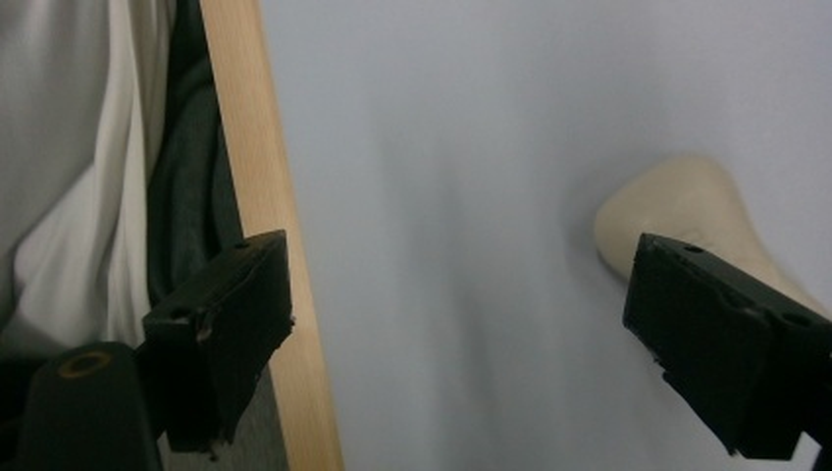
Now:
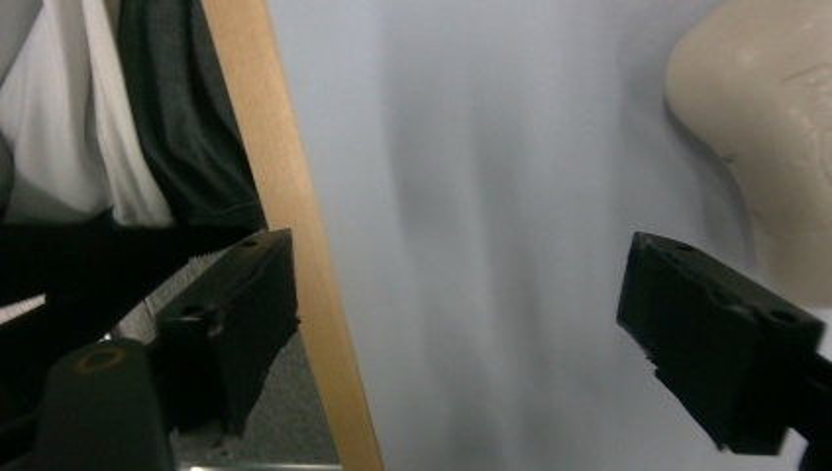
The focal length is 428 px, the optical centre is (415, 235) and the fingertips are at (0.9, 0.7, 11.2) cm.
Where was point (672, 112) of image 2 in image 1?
[604, 257]
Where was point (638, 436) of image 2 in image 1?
out of view
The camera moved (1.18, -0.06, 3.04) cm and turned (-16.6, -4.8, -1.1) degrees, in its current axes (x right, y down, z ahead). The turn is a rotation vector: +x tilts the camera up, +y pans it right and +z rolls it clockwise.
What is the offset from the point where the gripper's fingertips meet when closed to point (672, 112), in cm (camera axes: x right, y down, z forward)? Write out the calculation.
In image 1: (604, 257)
Lens distortion: small, but the shift is too small to rely on once the turn is undone
Depth by eye ~ 13.2 cm
Right of the camera = (x - centre x) * depth / focal length = (672 - 415) * 13.2 / 428 = 7.9 cm
Down from the camera = (y - centre y) * depth / focal length = (112 - 235) * 13.2 / 428 = -3.8 cm
Offset = (right, down, depth) - fingertips = (7.9, -3.8, 13.2) - (0.9, 0.7, 11.2) = (7.0, -4.5, 2.0) cm
Would the fingertips close on that exact spot? no
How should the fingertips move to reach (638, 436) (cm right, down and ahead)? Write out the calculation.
In image 1: out of view, so can't triangulate
Depth by eye ~ 17.3 cm
Right of the camera = (x - centre x) * depth / focal length = (638 - 415) * 17.3 / 428 = 9.0 cm
Down from the camera = (y - centre y) * depth / focal length = (436 - 235) * 17.3 / 428 = 8.1 cm
Offset = (right, down, depth) - fingertips = (9.0, 8.1, 17.3) - (0.9, 0.7, 11.2) = (8.1, 7.4, 6.1) cm
Would the fingertips close on that exact spot? no
